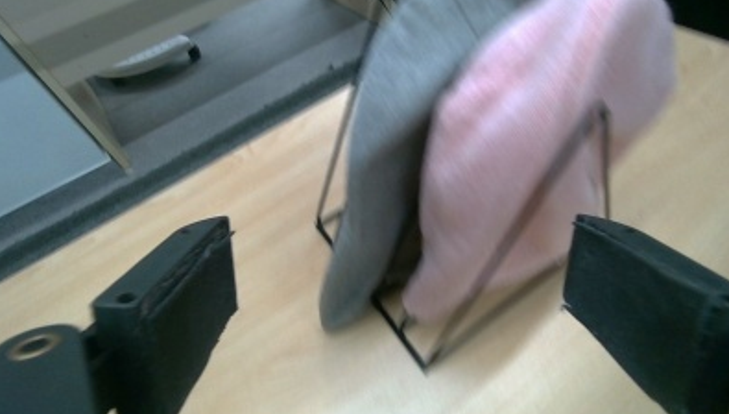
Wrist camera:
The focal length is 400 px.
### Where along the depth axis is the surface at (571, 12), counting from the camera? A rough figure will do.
0.16 m

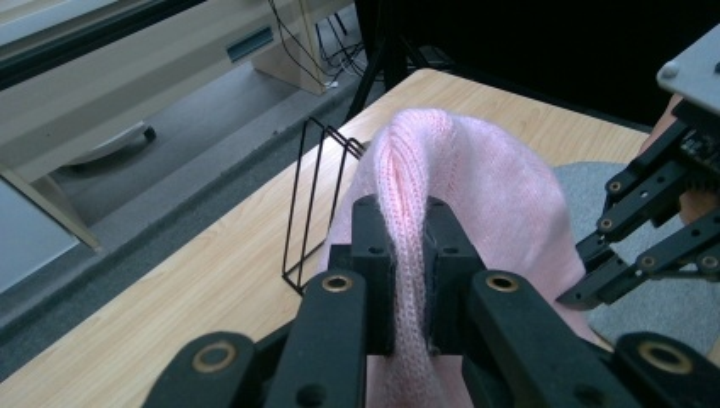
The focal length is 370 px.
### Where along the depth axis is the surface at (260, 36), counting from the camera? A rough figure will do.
1.47 m

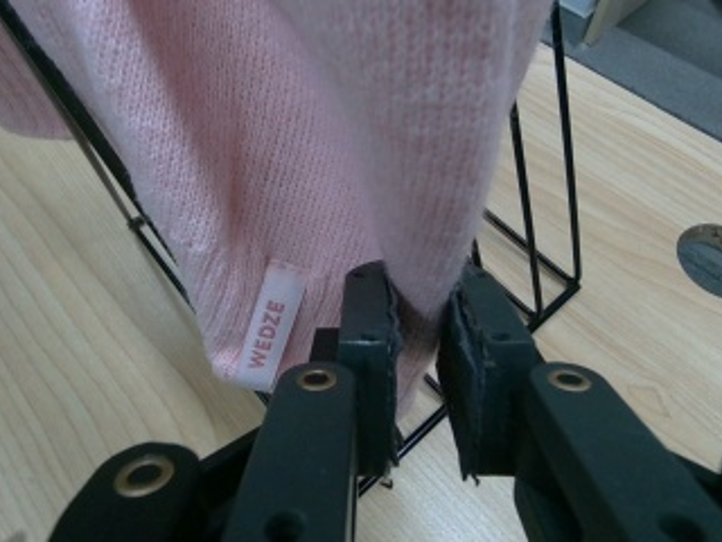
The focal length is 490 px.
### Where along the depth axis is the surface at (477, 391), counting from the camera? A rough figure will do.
0.07 m

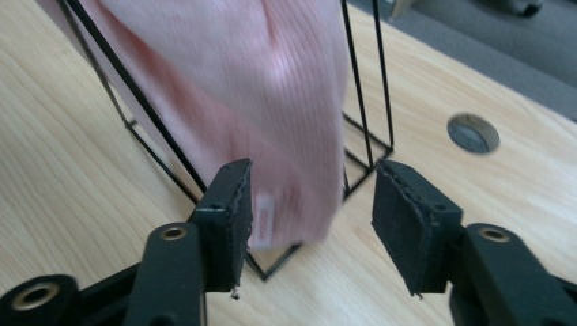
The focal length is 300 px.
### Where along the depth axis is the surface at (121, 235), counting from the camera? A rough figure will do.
0.22 m

